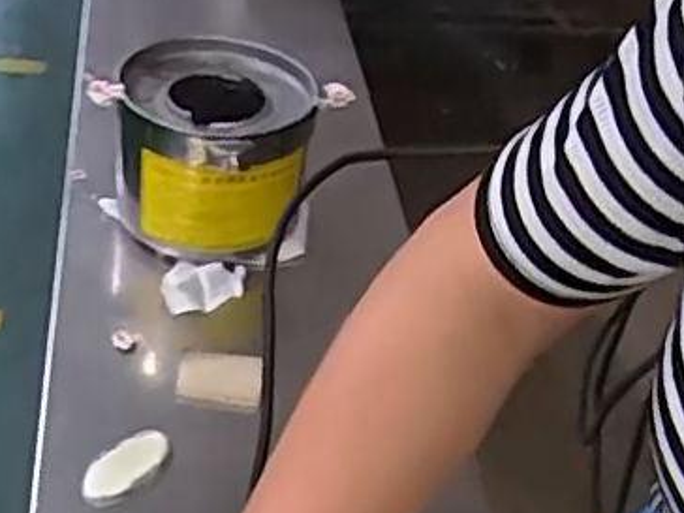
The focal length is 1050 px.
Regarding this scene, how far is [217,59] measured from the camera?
30.58 inches

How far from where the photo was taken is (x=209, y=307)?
710 mm

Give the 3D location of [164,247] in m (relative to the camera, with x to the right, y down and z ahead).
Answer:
(-0.127, -0.007, 0.744)

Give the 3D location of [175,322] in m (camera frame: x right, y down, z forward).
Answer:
(-0.111, 0.044, 0.692)

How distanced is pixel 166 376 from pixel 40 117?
0.373m

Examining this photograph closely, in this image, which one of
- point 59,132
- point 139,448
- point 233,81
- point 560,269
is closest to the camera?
point 560,269

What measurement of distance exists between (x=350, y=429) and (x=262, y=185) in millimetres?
372

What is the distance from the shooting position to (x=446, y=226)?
1.268 ft

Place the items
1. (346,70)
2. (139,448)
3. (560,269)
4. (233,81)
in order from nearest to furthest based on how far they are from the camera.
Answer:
(560,269)
(139,448)
(233,81)
(346,70)

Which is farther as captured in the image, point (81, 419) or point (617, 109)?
point (81, 419)

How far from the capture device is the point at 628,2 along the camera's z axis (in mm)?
1838

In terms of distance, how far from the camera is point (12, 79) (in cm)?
96.5

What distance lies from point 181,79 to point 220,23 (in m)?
0.807

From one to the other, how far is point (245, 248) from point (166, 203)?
0.065m

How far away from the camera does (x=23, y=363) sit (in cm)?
70.5

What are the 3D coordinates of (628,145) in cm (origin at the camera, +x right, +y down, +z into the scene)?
(8.4, -3.3, 31.2)

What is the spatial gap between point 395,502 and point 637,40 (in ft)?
0.555

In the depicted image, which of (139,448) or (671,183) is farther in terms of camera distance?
(139,448)

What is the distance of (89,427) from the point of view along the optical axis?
612mm

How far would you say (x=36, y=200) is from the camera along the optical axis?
82.9 centimetres

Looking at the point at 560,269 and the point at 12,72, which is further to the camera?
the point at 12,72

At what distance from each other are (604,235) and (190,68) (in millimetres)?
500

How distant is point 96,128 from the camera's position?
2.788 feet
